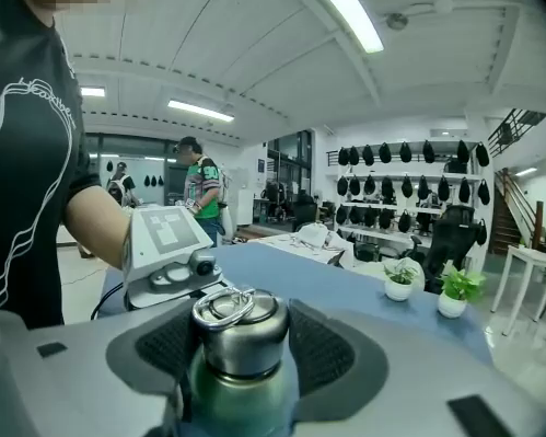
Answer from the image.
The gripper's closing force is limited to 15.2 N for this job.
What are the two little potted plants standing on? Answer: They are standing on the blue tabletop.
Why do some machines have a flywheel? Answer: A flywheel stores rotational energy and helps keep the machine's speed steady.
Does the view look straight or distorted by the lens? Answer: Distorted, with a wide fisheye look
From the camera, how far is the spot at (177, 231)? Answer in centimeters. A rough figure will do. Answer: around 15 centimetres
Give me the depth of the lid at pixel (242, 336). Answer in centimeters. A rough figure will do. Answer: around 7 centimetres
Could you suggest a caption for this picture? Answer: A gripper holds a metal-topped container over a blue table in a busy workshop.
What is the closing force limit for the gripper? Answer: 15.2 N
